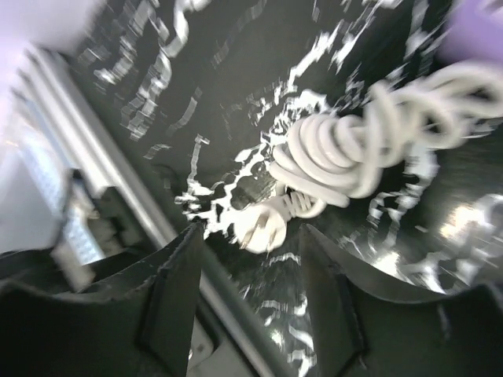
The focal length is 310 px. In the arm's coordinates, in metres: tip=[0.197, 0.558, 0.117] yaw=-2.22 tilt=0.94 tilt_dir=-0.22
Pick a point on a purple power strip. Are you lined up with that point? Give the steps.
Purple power strip: at (474, 37)
Where the gripper would land if lowered straight down: (305, 215)
Error right in the image ≈ 0.092 m
Error up in the image ≈ 0.090 m
Image right, in the arm's axes = (cos(yaw), sin(yaw)) = (cos(-2.22), sin(-2.22)) = (-0.605, -0.797)
Image up, in the arm's axes = (-sin(yaw), cos(yaw)) = (0.797, -0.605)
Move = error right × image right + error up × image up = 0.092 × (-0.605, -0.797) + 0.090 × (0.797, -0.605) = (0.016, -0.128) m
Goal = tip + move = (0.197, 0.558) + (0.016, -0.128) = (0.213, 0.430) m
Length of the move = √(0.016² + (-0.128)²) = 0.129 m
Lined up (within 0.02 m)? 0.129 ≥ 0.02, so no
